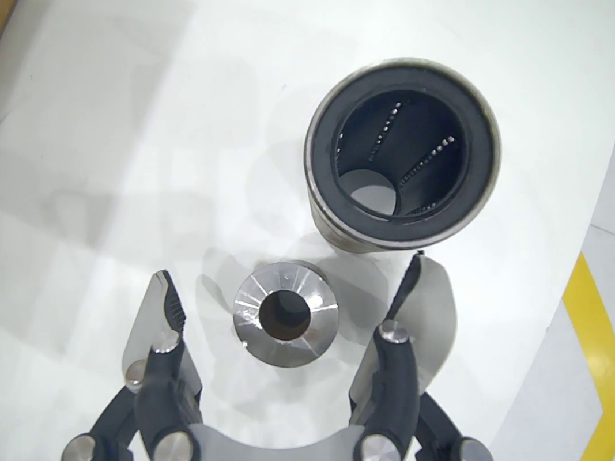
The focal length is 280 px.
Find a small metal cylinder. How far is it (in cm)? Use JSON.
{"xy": [402, 148], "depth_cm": 10.3}
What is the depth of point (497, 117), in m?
0.131
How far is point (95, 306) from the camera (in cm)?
16.3
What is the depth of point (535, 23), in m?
0.126
